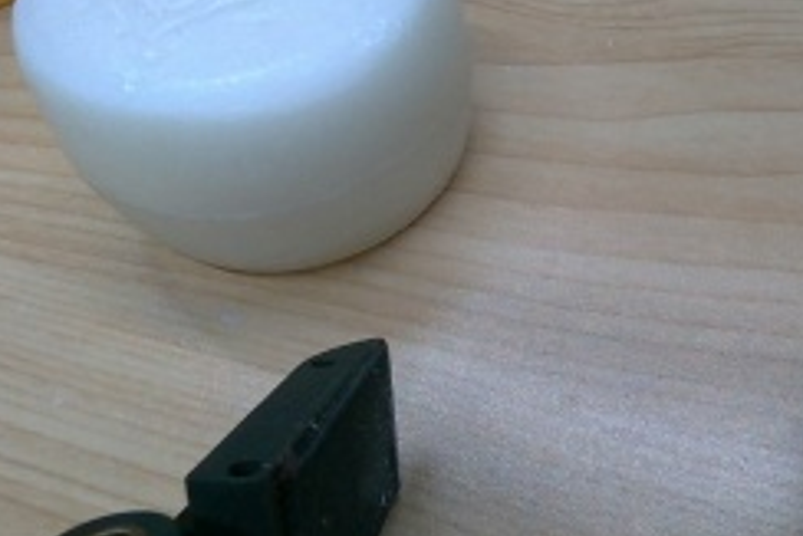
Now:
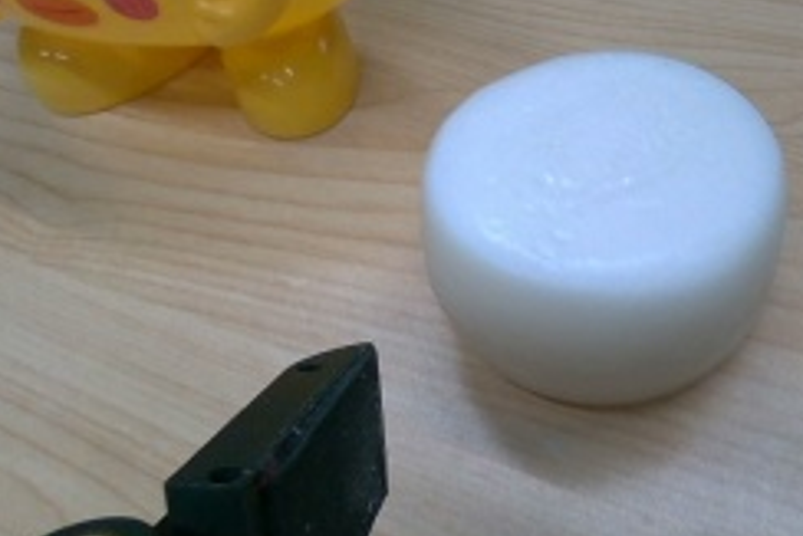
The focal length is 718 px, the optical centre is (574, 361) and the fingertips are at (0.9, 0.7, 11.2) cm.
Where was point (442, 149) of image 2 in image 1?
out of view
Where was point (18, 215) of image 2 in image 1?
out of view
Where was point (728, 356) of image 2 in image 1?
[427, 209]
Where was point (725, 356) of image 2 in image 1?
[423, 209]
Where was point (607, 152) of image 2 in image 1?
out of view
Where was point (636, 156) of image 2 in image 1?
out of view
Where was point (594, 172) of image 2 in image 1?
out of view
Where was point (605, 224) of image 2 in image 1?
[207, 42]
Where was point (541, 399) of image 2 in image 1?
[222, 272]
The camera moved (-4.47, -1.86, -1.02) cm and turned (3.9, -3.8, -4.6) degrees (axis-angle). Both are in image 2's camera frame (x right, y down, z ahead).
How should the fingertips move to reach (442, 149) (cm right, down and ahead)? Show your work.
Match in image 1: out of view, so can't triangulate
Depth by eye ~ 12.3 cm
Right of the camera = (x - centre x) * depth / focal length = (442 - 574) * 12.3 / 718 = -2.3 cm
Down from the camera = (y - centre y) * depth / focal length = (149 - 361) * 12.3 / 718 = -3.6 cm
Offset = (right, down, depth) - fingertips = (-2.3, -3.6, 12.3) - (0.9, 0.7, 11.2) = (-3.2, -4.3, 1.1) cm
Would the fingertips close on that exact spot? no
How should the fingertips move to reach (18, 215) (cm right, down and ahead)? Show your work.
Match in image 1: out of view, so can't triangulate
Depth by eye ~ 16.7 cm
Right of the camera ~ -13.1 cm
Down from the camera ~ -3.4 cm
Offset = (right, down, depth) - fingertips = (-13.1, -3.4, 16.7) - (0.9, 0.7, 11.2) = (-14.0, -4.1, 5.5) cm
Would the fingertips close on that exact spot? no
